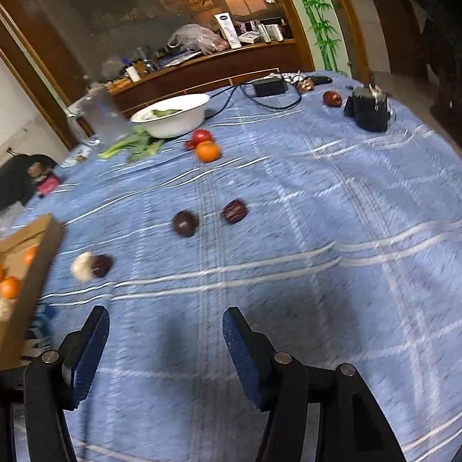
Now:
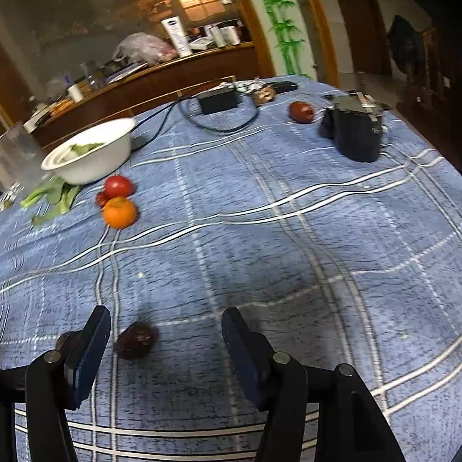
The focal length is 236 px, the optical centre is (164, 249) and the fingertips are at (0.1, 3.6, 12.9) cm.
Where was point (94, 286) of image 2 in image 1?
[196, 191]
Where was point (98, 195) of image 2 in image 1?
[186, 142]
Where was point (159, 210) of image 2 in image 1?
[237, 151]
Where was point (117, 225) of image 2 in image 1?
[207, 159]
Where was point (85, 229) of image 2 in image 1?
[176, 164]
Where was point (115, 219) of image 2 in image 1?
[207, 154]
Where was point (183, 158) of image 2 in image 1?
[247, 124]
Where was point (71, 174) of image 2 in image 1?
[159, 128]
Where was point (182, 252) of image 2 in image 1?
[258, 170]
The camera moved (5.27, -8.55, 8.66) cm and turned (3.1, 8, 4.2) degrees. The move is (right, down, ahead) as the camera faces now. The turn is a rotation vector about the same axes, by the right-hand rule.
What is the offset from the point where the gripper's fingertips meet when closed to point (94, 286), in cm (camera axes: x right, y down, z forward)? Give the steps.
Match in image 1: (196, 191)
Lens distortion: small
Corrected for the turn = (196, 191) rotated by (-3.1, -8, -4.2) degrees = (159, 204)
Disparity in y = 204 - 286 = -82 px
Pixels from centre = 204 - 249 = -45 px
Depth = (focal length × move down - pixels from centre × move ahead) / disparity = (236 × (-8.55) - (-45) × 8.66) / (-82) = (-2017.8 - (-389.7)) / (-82) = -1628.1 / (-82) = 19.9 cm
Right of the camera ≈ -6.1 cm
Down from the camera ≈ 3.2 cm
From the fingertips = (right, down, depth) - fingertips = (-6.1, 3.2, 19.9) - (0.1, 3.6, 12.9) = (-6.2, -0.4, 7.0) cm
Between the fingers? no
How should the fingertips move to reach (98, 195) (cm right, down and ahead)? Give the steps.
Match in image 1: (186, 142)
Lens distortion: too large to triangulate
Depth by eye ≈ 25.9 cm
Right of the camera ≈ -7.6 cm
Down from the camera ≈ -6.2 cm
From the fingertips = (right, down, depth) - fingertips = (-7.6, -6.2, 25.9) - (0.1, 3.6, 12.9) = (-7.7, -9.8, 13.0) cm
Between the fingers? no
